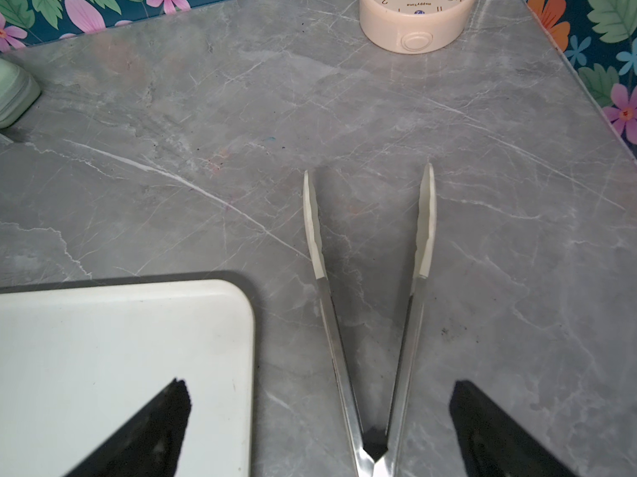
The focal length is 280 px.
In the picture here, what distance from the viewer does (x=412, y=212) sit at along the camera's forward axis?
9.77 inches

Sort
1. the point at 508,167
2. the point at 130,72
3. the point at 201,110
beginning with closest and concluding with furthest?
the point at 508,167 → the point at 201,110 → the point at 130,72

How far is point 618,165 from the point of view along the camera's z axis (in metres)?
0.244

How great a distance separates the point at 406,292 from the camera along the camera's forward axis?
226mm

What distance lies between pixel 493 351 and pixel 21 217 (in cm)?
44.7

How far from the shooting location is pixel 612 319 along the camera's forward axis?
20.5cm

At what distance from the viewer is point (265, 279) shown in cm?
24.1

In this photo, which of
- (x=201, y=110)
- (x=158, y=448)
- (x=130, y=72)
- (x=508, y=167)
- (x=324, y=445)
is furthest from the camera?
(x=130, y=72)

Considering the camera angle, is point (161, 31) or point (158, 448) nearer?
point (158, 448)

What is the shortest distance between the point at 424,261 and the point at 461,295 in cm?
4.4

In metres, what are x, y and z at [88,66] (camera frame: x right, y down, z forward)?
(-0.297, -0.209, 0.361)

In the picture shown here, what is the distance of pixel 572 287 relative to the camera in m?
0.215

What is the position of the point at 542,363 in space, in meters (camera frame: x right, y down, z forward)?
(0.156, 0.083, 0.200)

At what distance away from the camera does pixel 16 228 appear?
0.284 m

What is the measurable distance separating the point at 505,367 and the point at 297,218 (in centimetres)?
19.0

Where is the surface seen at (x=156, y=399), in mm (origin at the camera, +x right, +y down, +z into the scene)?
(-45, 42, 79)

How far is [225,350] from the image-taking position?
22.0 cm

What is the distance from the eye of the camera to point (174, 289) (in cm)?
23.8

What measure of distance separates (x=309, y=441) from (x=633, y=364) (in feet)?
0.743

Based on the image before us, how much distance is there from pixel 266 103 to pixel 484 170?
8.95 inches

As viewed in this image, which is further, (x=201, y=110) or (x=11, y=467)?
(x=201, y=110)

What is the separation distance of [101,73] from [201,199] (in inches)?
9.47

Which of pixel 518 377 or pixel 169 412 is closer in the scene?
pixel 169 412
